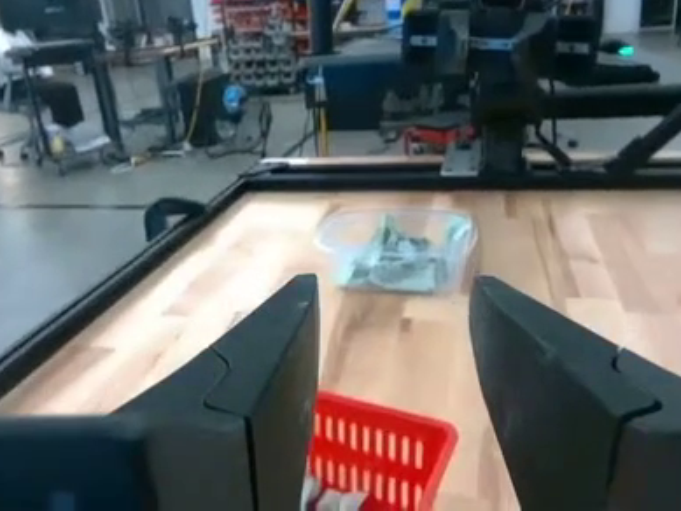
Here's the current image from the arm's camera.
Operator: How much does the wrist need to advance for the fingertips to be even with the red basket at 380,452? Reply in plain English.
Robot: Around 5.1 inches forward.
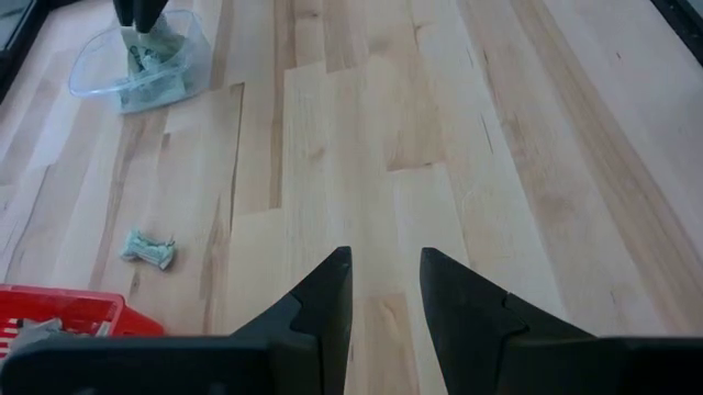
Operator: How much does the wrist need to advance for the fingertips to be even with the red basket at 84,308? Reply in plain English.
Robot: Around 3.9 inches forward.
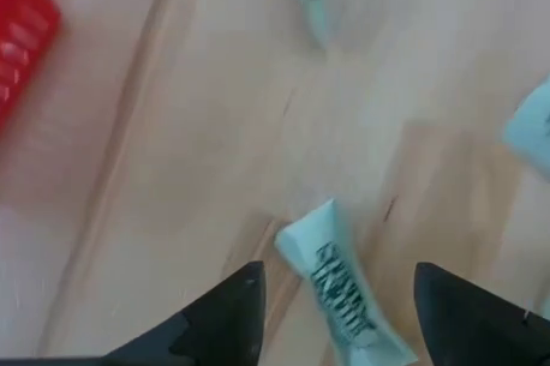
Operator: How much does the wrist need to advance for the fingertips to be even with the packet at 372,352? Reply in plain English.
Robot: Around 0.4 inches forward.
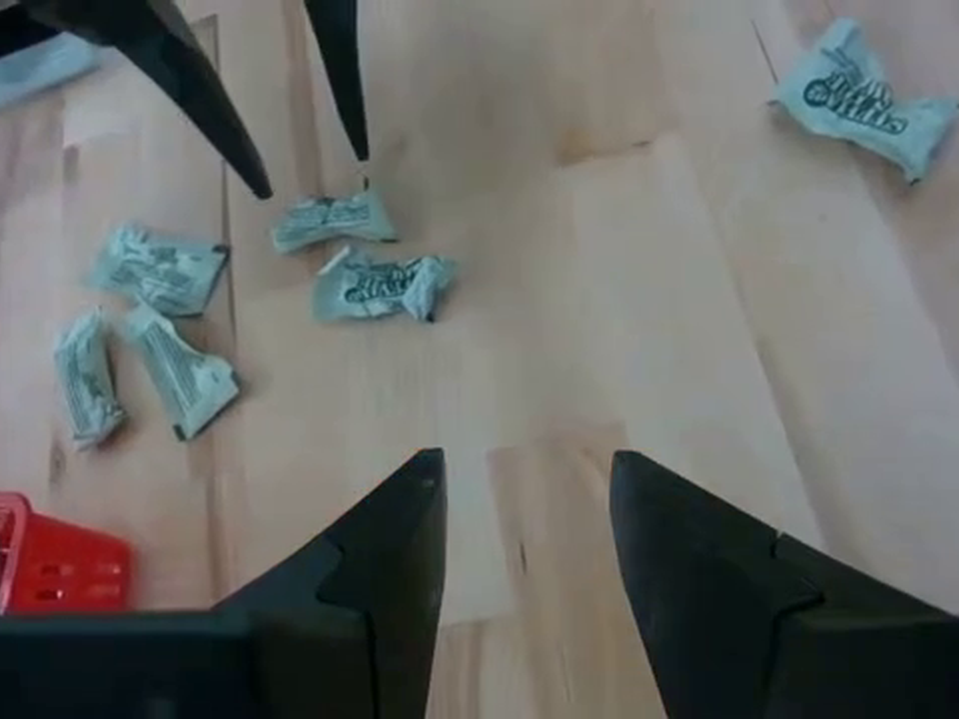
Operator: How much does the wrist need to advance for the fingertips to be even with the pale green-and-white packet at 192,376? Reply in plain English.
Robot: Around 5.0 inches forward.
